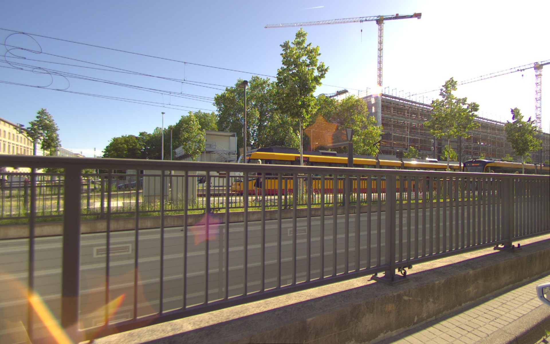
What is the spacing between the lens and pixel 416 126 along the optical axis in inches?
2931

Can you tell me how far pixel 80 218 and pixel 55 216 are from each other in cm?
78

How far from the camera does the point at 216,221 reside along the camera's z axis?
7.66 m

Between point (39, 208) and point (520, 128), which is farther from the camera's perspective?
point (520, 128)

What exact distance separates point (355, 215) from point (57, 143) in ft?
68.1

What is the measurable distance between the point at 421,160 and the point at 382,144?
40198mm

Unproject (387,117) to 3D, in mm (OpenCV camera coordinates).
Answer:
(27191, -13486, 69503)

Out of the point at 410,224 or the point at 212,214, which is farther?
the point at 410,224

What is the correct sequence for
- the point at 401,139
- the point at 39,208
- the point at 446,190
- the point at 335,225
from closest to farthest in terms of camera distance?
1. the point at 446,190
2. the point at 39,208
3. the point at 335,225
4. the point at 401,139

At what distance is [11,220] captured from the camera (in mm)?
6401

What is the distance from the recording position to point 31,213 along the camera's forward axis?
7.10 m

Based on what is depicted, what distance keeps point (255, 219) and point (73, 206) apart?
16.8 ft

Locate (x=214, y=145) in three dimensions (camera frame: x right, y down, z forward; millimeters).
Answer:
(-9457, -4193, 42447)

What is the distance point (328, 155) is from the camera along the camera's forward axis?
21.9 m

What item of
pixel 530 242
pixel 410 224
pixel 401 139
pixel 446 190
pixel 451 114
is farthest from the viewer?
pixel 401 139

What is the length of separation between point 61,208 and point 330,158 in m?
17.7

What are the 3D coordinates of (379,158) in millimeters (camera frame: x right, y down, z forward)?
(9091, -1279, 24982)

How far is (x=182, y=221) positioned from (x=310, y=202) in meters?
4.65

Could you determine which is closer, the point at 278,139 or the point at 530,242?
the point at 530,242

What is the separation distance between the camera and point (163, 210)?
7.91m

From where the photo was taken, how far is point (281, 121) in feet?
182

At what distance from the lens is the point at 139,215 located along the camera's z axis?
6.55m

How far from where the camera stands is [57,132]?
754 inches
